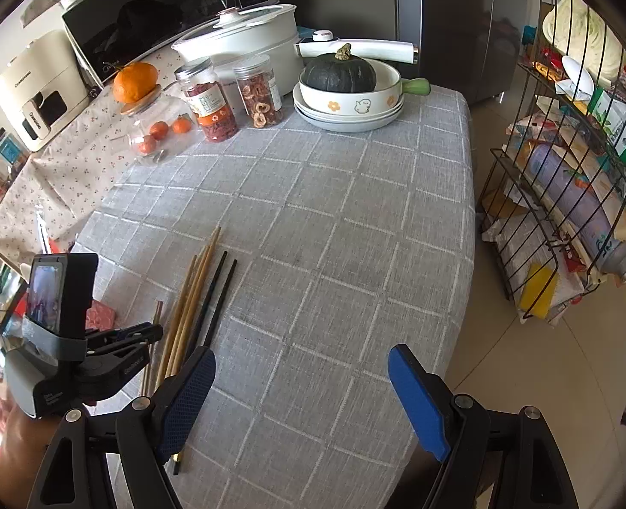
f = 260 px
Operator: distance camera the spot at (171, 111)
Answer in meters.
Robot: approx. 0.369 m
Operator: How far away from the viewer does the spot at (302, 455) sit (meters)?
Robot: approx. 0.182 m
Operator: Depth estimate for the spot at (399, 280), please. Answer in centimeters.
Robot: approx. 25.1 cm
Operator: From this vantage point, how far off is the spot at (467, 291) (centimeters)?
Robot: approx. 23.8 cm
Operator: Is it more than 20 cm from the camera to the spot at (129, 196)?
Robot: yes
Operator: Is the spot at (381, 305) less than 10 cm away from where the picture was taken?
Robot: no
